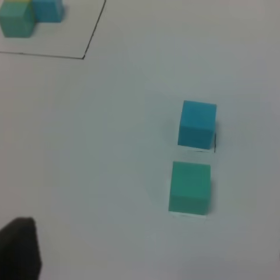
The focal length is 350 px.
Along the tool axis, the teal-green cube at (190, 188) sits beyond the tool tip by 8.4 inches.
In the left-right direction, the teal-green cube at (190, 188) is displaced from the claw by 2.0 inches to the right.
